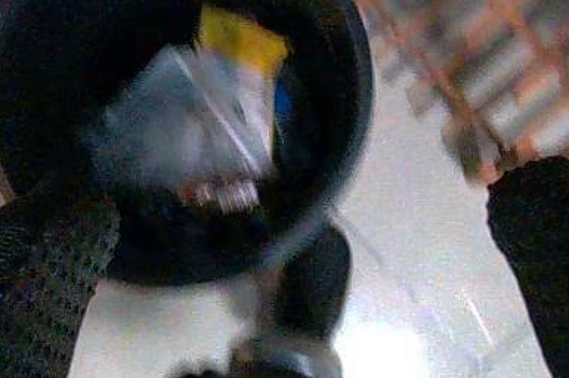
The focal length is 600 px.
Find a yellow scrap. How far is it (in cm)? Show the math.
Pixel: (246, 42)
Opposite edges: (199, 21), (283, 58)
Span in the image = √((283 − 199)² + (58 − 21)²) = 92 px
Actual span ≈ 7.1 cm
Distance from the camera = focal length × actual span / span in the image = 600 × 7.1 / 92 = 46.3 cm
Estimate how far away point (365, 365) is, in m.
0.59
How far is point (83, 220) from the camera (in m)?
0.09
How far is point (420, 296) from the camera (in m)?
0.60
